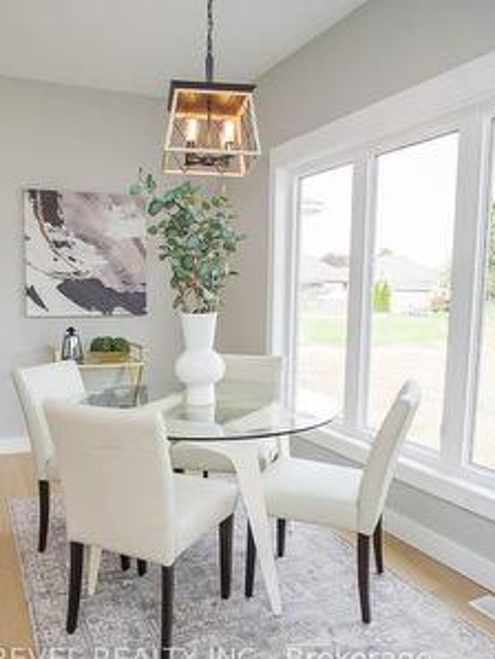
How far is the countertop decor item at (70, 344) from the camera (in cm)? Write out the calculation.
Endpoints: (72, 326), (72, 361)
Real size ≈ 25.7 cm
Size in pixels = 361 - 326 = 35 px
Focal length ≈ 550 px
Distance = focal length · real size / size in pixels = 550 · 25.7 / 35 = 403.9 cm
